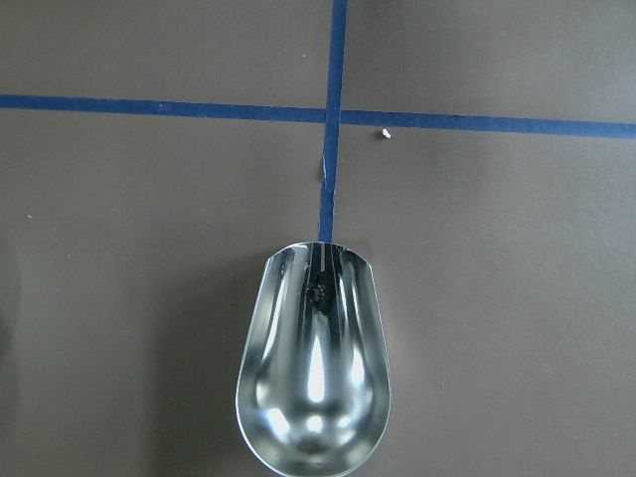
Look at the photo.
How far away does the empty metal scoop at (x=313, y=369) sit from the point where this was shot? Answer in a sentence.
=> From the viewpoint of this photo, the empty metal scoop at (x=313, y=369) is 12.0 inches away.
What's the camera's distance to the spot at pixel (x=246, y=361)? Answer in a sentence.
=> The camera depth at the spot at pixel (x=246, y=361) is 11.7 inches.
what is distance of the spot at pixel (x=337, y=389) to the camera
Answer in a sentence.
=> The spot at pixel (x=337, y=389) lies at roughly 11.9 inches from the camera.
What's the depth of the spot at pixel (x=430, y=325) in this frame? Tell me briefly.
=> The depth of the spot at pixel (x=430, y=325) is 12.8 inches.
